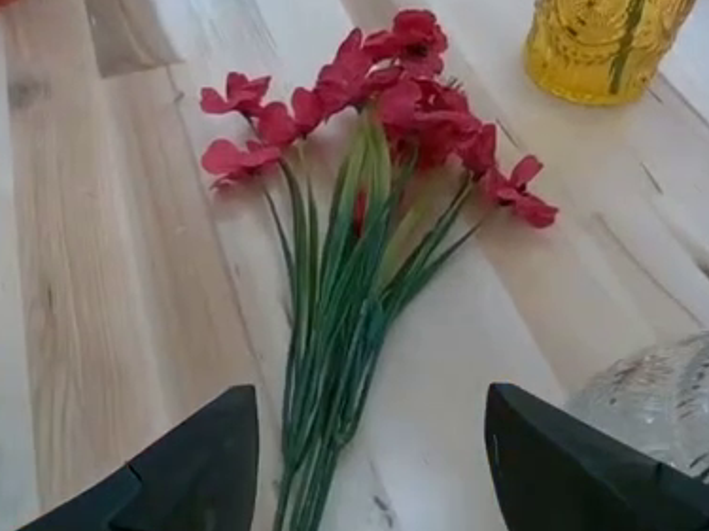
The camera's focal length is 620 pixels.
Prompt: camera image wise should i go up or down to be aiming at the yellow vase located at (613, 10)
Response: Up

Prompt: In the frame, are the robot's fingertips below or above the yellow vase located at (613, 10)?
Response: Below

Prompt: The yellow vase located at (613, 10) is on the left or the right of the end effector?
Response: Right

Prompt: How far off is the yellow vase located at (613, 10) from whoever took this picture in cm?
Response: 25.2 centimeters

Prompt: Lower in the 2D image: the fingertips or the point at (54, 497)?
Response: The point at (54, 497)

